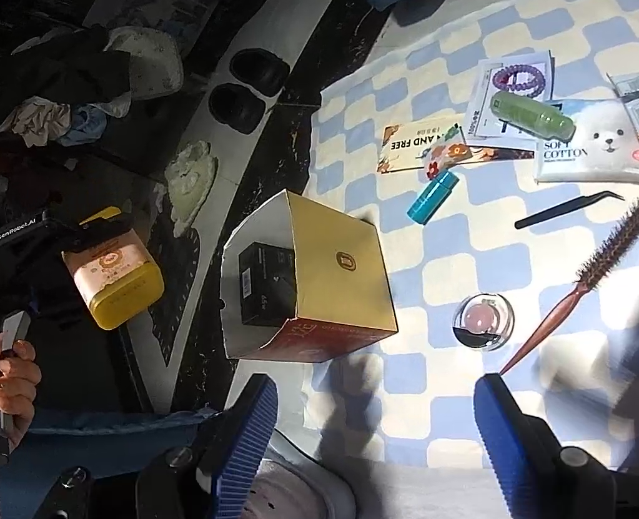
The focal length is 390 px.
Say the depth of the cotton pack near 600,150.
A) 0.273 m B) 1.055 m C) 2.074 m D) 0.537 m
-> A) 0.273 m
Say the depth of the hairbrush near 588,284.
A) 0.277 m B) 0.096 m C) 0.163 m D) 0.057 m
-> A) 0.277 m
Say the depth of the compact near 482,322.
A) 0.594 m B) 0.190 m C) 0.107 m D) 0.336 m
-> D) 0.336 m
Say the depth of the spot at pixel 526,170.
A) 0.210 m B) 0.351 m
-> B) 0.351 m
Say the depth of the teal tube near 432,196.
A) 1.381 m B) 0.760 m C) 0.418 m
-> C) 0.418 m
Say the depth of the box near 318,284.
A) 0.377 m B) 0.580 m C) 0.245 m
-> A) 0.377 m
